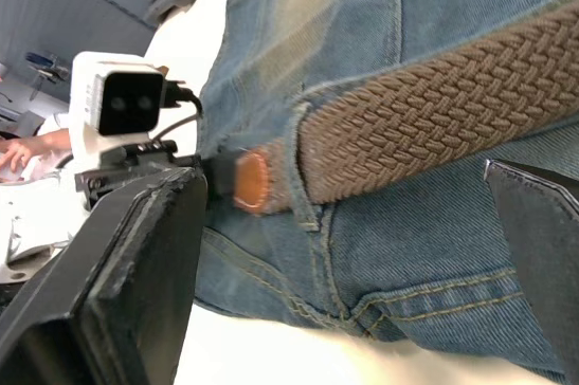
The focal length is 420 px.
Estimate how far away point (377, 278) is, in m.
0.161
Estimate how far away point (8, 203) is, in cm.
28.0
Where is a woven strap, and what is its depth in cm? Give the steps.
Position in the image: (422, 115)
Opposite edges: (469, 44), (505, 141)
Apparent span = sqrt((505 - 469)^2 + (141 - 44)^2) = 103 px
Real span: about 3.4 cm
Distance from the camera = focal length * real span / apparent span = 420 * 3.4 / 103 = 13.9 cm
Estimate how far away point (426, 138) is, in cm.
14.3
